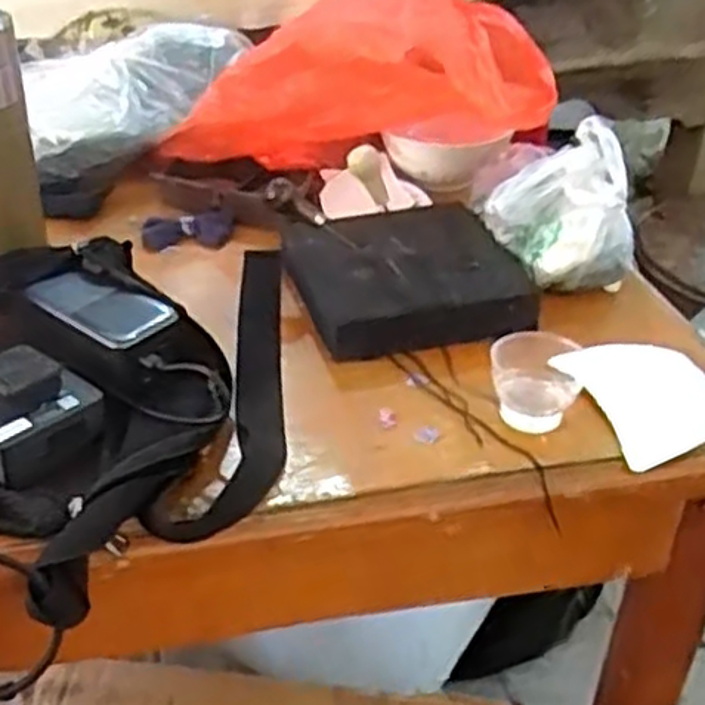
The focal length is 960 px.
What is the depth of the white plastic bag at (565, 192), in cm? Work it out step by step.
Endpoints: (493, 235), (620, 143)
Actual size ≈ 11.1 cm
Apparent size = √((620 − 493)² + (235 − 143)²) = 157 px
Depth = focal length × actual size / apparent size = 960 × 11.1 / 157 = 67.9 cm
